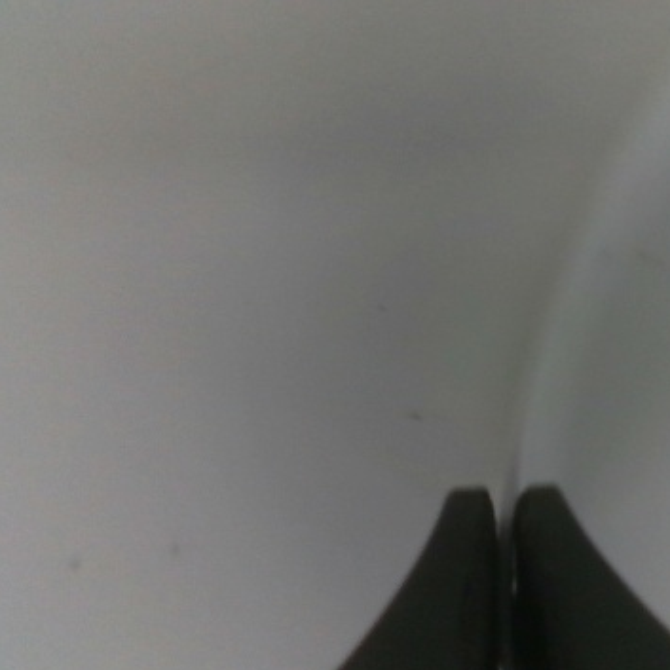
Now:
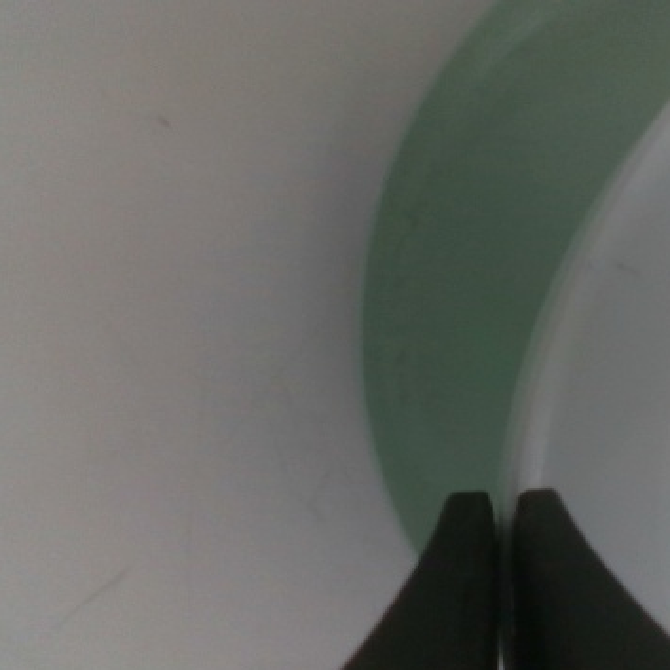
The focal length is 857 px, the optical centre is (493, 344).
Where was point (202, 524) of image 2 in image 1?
out of view
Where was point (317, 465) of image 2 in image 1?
out of view
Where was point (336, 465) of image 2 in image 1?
out of view
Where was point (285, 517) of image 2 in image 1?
out of view
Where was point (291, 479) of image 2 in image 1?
out of view
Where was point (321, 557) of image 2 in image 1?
out of view
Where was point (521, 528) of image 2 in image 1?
on the gripper
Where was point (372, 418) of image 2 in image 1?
out of view
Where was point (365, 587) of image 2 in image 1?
out of view
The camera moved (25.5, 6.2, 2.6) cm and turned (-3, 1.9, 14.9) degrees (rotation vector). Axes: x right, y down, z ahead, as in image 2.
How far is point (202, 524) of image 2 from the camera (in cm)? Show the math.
Match in image 1: out of view, so can't triangulate
Depth by eye ≈ 17.9 cm
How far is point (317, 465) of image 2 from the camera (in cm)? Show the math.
Match in image 1: out of view, so can't triangulate
Depth by eye ≈ 18.3 cm
